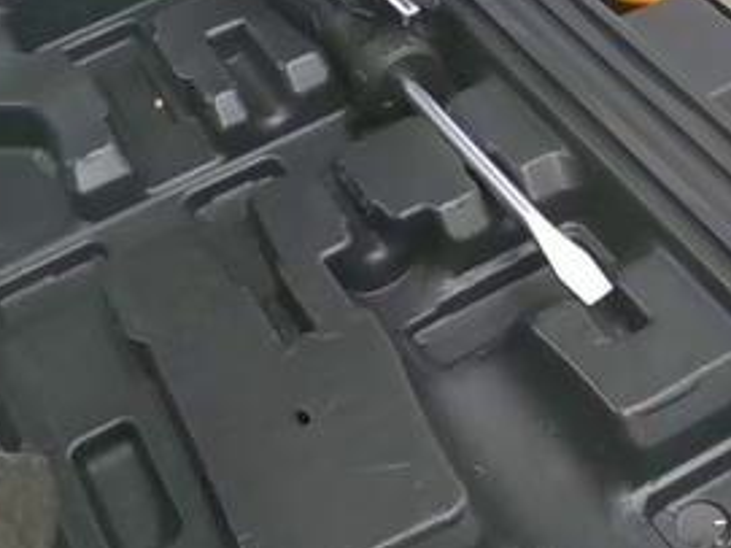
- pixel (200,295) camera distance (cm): 21.0
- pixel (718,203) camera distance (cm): 20.0
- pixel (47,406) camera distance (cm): 19.7
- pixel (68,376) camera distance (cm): 20.3
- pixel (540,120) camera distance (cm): 22.7
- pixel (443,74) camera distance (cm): 24.2
